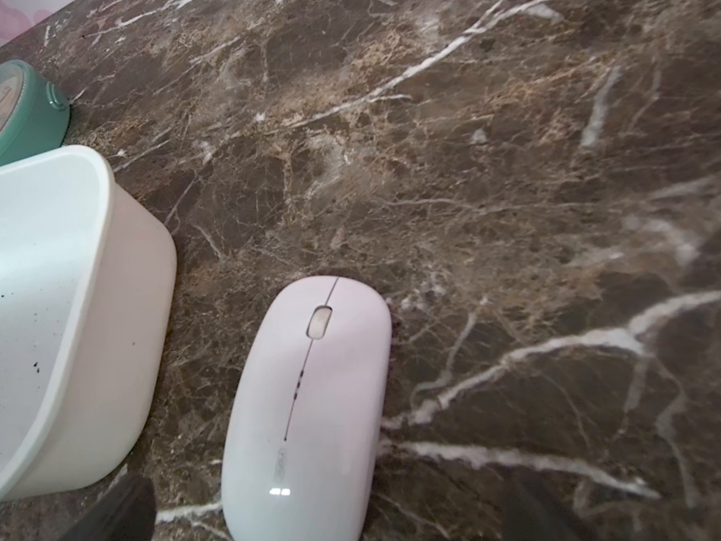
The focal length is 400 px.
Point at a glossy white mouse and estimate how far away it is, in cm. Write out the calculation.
Position in the image: (299, 457)
Opposite edges: (231, 414), (377, 439)
Span in pixels = √((377 − 231)² + (439 − 414)²) = 148 px
Real span ≈ 5.7 cm
Distance = focal length × real span / span in pixels = 400 × 5.7 / 148 = 15.4 cm
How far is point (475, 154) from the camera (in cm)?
19.5
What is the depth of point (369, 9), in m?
0.262
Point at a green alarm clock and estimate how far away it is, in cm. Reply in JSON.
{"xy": [6, 123], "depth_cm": 32.3}
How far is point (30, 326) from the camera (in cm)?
27.2
